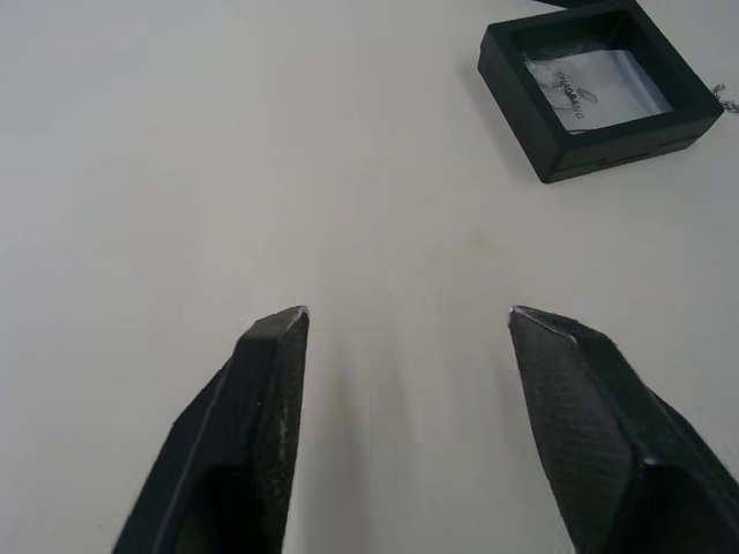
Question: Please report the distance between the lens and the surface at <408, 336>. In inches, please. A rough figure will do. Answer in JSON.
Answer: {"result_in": 6}

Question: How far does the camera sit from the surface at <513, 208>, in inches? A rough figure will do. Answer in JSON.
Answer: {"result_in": 7}

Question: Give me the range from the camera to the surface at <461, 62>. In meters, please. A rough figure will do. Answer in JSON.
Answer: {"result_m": 0.20}

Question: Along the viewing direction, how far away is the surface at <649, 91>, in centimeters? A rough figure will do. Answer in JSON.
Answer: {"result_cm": 19}

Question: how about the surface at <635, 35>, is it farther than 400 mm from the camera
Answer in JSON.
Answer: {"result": false}

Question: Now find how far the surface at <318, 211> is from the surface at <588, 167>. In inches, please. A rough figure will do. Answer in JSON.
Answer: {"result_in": 4}

